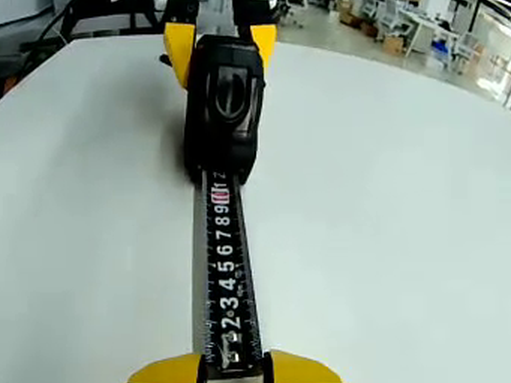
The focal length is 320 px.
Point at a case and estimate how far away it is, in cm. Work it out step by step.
Position in the image: (225, 108)
Opposite edges: (188, 103), (262, 106)
Size in the image = sqrt((262 - 188)^2 + (106 - 103)^2) = 74 px
Actual size ≈ 4.5 cm
Distance = focal length * actual size / size in the image = 320 * 4.5 / 74 = 19.5 cm
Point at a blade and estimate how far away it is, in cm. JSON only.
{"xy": [228, 289], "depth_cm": 14.0}
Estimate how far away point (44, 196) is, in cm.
18.5
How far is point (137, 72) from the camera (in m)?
0.353
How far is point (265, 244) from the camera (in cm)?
18.0
